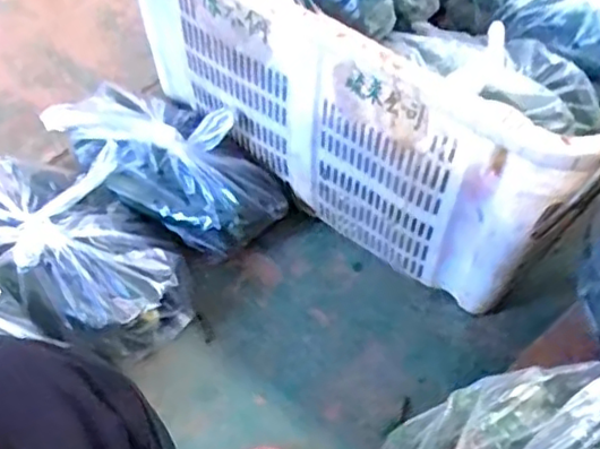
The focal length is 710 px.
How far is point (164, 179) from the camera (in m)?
0.92
